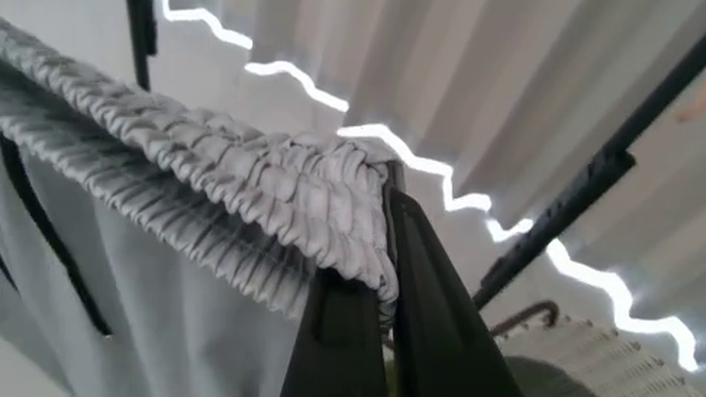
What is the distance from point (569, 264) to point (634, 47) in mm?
621

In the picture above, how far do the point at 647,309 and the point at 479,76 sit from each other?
0.785 metres

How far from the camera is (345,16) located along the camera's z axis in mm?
1322

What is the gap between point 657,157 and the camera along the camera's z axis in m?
1.092

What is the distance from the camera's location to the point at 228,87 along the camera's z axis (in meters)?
1.490

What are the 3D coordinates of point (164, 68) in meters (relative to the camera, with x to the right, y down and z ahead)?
(-0.600, -0.413, 1.479)

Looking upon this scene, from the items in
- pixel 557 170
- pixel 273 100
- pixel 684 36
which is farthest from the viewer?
pixel 273 100

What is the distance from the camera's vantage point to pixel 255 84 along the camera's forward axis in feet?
5.000

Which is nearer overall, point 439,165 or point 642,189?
point 642,189

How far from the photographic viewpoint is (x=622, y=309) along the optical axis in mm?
1313

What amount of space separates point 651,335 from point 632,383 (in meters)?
0.666

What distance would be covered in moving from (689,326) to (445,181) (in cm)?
76.1

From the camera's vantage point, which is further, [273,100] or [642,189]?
[273,100]

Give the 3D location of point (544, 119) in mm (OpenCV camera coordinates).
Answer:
(472, -194, 1178)

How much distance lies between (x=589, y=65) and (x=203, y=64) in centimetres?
112.9

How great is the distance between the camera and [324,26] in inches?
54.12

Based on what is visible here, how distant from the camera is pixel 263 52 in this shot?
1.525 metres

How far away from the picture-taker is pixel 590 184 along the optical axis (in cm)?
53.2

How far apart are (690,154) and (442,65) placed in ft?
1.976

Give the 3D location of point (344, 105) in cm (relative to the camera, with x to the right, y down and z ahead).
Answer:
(-2.8, -29.3, 148.6)

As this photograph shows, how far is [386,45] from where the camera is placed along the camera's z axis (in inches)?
51.47

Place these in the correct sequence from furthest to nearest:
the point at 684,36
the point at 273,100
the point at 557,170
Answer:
the point at 273,100
the point at 557,170
the point at 684,36

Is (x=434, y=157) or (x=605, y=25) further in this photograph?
(x=434, y=157)
